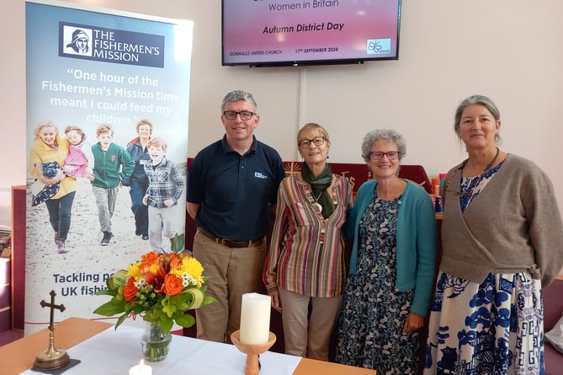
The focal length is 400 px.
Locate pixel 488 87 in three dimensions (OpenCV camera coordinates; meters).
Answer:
(1.63, -0.79, 3.15)

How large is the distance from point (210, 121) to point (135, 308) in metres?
2.87

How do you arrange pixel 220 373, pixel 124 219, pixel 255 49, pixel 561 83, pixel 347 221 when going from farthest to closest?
pixel 255 49 → pixel 561 83 → pixel 124 219 → pixel 347 221 → pixel 220 373

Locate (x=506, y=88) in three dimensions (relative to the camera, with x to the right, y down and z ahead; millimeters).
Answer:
(1747, -772, 3115)

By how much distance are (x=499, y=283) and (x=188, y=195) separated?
160 centimetres

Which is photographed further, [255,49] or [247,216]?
[255,49]

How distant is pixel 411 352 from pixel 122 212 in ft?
5.45

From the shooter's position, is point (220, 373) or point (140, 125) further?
point (140, 125)

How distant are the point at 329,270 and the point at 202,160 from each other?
0.90 metres

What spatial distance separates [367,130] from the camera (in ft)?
11.4

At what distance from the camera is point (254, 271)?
6.91 ft

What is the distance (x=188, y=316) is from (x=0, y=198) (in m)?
3.92

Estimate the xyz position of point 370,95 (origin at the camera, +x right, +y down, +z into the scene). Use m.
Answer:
(0.77, -0.79, 3.44)

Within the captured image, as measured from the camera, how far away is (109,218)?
7.43 feet

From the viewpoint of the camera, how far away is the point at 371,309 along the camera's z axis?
1.73m

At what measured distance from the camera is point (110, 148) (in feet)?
7.32

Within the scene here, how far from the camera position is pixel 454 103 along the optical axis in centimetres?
324

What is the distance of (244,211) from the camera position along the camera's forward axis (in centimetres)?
204

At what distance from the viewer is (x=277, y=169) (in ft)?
7.16

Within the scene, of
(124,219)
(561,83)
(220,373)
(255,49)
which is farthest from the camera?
(255,49)

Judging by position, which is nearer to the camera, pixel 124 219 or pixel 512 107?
pixel 124 219

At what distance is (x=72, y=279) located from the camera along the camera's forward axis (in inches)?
87.5

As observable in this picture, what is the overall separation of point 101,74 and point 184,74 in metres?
0.45
